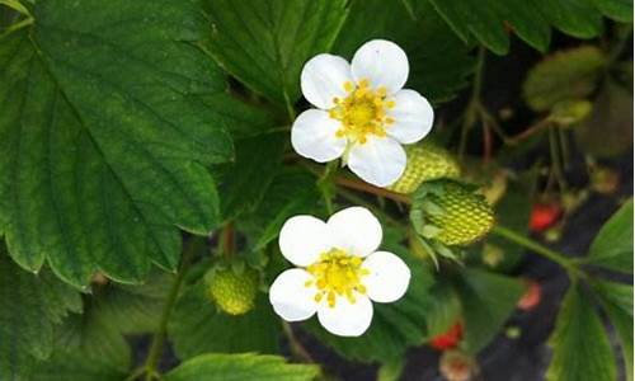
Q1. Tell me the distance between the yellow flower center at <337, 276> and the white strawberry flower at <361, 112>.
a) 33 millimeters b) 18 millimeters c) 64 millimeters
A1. a

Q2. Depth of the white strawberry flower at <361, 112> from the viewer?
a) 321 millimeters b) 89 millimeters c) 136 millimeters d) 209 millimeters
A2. a

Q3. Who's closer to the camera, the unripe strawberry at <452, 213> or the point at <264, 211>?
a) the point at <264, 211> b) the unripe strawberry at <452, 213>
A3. b

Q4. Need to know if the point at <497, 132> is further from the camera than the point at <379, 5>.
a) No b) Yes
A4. b

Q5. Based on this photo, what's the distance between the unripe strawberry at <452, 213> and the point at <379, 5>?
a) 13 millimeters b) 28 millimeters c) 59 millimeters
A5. c

